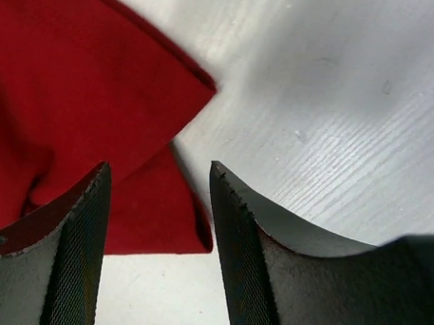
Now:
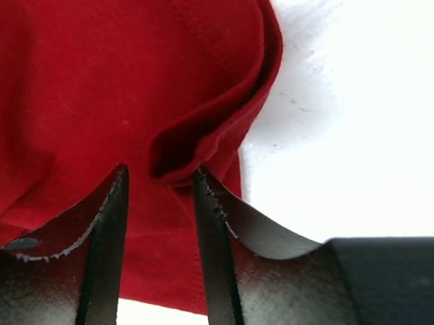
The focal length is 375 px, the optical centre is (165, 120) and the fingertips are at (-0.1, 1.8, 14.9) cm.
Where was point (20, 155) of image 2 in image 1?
[22, 150]
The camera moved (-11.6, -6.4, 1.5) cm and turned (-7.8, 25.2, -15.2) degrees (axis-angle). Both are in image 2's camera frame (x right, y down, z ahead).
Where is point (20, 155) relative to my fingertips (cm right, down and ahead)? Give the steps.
Same point in image 1: (22, 150)
Lens distortion: small
Corrected for the turn = (22, 150) rotated by (7.8, -25.2, 15.2) degrees = (-221, 20)
Shift in x = -221 − 20 = -241 px
Pixels from centre = -221 − 165 = -386 px
Depth = (focal length × move right − pixels from centre × move ahead) / shift = (375 × (-11.6) − (-386) × 1.5) / (-241) = (-4350 − (-579)) / (-241) = -3771 / (-241) = 15.6 cm
Right of the camera = (x − centre x) × depth / focal length = (20 − 165) × 15.6 / 375 = -6.0 cm
Down from the camera = (y − centre y) × depth / focal length = (155 − 120) × 15.6 / 375 = 1.5 cm
From the fingertips = (right, down, depth) − fingertips = (-6.0, 1.5, 15.6) − (-0.1, 1.8, 14.9) = (-5.9, -0.3, 0.7) cm
Would closing now pinch that exact spot? no
